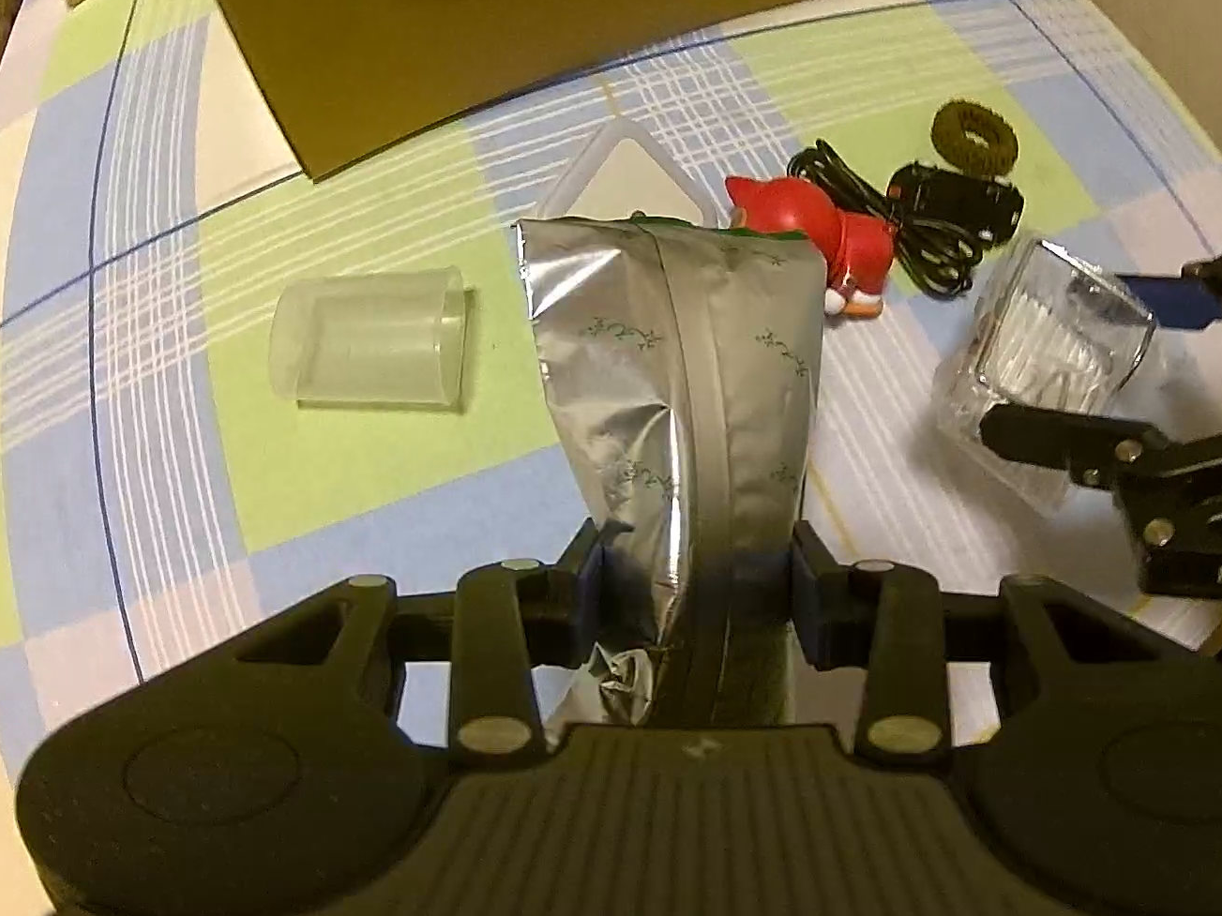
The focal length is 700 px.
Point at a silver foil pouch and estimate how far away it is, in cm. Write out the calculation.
Location: (679, 343)
Opposite edges: (671, 220), (671, 665)
Apparent size = 665 - 220 = 445 px
True size ≈ 8.9 cm
Depth = focal length × true size / apparent size = 700 × 8.9 / 445 = 14.0 cm
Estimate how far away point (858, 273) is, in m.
0.27
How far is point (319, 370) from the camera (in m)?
0.23
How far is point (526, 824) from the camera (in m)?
0.05
